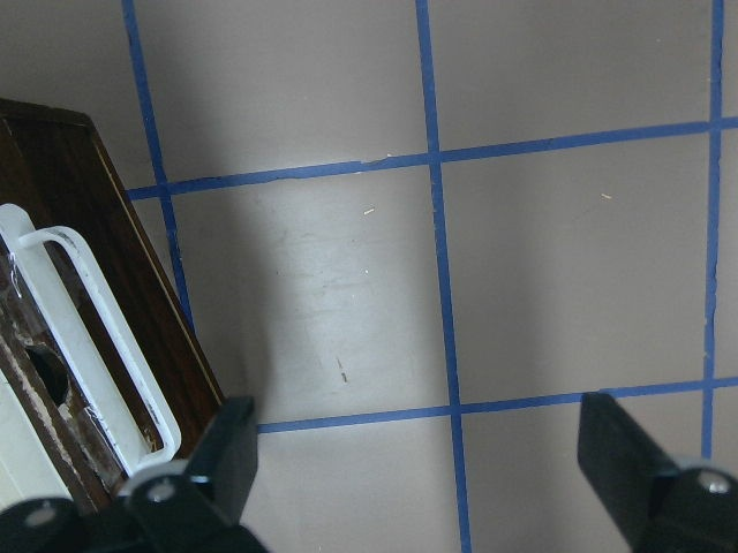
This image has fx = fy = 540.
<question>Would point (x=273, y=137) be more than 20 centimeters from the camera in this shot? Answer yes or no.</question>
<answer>yes</answer>
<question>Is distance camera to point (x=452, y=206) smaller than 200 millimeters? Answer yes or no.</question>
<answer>no</answer>
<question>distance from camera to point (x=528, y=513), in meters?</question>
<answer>The depth is 0.533 meters.</answer>
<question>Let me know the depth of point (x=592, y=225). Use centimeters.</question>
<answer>Close to 47.1 centimeters.</answer>
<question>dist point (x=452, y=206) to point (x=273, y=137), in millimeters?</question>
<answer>Roughly 164 millimeters in a straight line.</answer>
